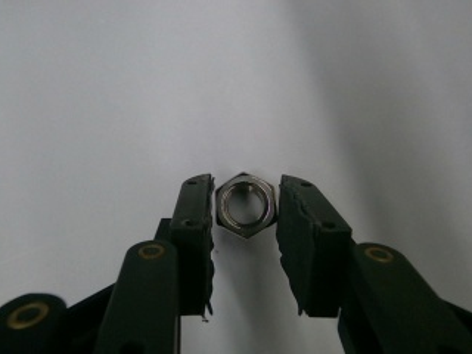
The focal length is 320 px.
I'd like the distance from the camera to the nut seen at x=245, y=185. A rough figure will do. 4 inches
